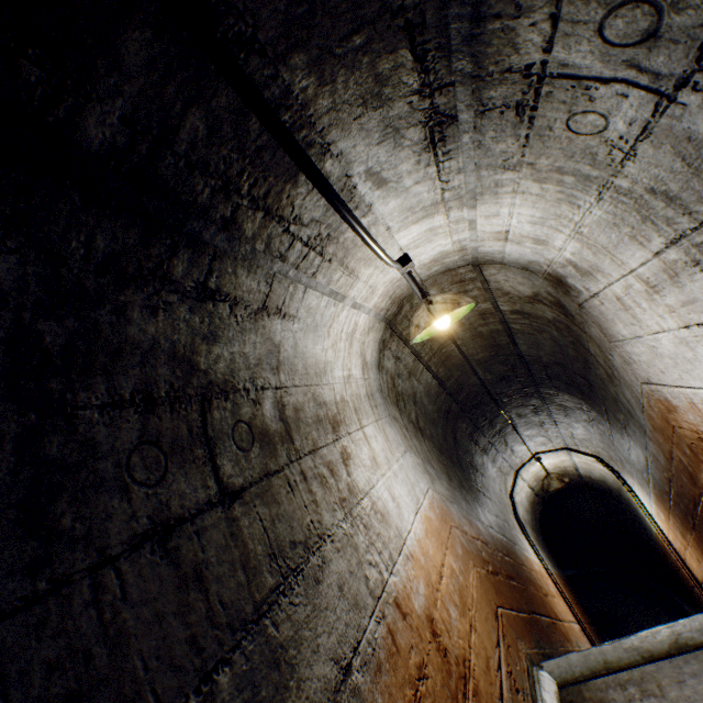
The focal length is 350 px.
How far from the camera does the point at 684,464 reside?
102 inches

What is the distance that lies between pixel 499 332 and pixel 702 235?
2.37 m

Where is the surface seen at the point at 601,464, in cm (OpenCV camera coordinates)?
(377, 170, 531)

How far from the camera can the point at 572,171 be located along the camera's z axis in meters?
1.35

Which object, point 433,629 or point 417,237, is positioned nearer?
point 433,629

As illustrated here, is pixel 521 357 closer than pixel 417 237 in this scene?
No

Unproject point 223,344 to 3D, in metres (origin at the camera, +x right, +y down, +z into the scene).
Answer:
(-0.45, -0.03, 1.23)

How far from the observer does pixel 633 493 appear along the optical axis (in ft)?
16.7

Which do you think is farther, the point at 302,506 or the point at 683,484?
the point at 683,484

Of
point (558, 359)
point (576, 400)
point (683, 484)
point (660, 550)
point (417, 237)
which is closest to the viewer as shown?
point (417, 237)

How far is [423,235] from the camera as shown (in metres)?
2.10

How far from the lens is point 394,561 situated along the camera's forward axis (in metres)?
1.78

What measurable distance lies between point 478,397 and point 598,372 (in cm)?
134

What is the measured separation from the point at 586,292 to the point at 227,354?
2.26 m

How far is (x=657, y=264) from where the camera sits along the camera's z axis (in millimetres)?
1466

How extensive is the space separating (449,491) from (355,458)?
1.77m

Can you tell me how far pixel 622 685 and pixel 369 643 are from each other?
229 centimetres

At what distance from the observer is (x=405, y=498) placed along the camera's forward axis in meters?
2.36

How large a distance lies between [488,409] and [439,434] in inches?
37.8

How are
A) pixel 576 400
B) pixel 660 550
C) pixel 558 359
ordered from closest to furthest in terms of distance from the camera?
1. pixel 558 359
2. pixel 576 400
3. pixel 660 550

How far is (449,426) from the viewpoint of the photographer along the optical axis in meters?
4.13

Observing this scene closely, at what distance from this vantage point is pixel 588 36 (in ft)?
2.73

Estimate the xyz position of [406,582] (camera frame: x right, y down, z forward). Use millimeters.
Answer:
(278, 1159, 1762)
